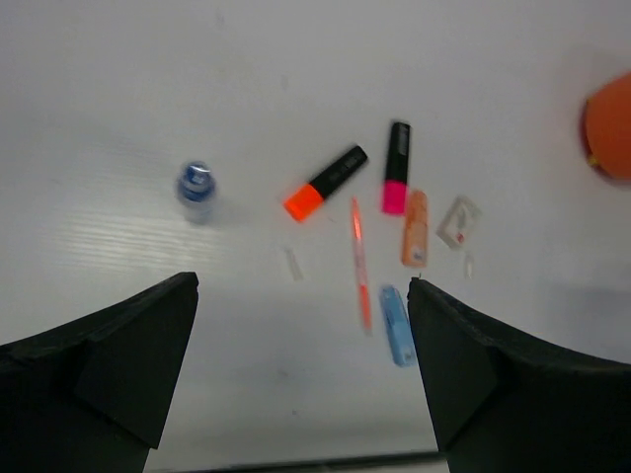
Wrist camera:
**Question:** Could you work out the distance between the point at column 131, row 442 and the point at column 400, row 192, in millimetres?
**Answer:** 359 millimeters

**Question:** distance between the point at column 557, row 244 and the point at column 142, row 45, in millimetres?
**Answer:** 524 millimeters

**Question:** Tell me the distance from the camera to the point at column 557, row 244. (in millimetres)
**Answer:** 491 millimeters

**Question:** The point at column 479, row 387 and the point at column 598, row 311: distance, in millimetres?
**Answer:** 543 millimeters

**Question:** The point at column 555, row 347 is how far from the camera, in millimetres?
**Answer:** 82 millimeters

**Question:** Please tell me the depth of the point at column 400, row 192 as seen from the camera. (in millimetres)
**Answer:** 414 millimeters

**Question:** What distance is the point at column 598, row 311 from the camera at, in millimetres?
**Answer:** 503 millimeters

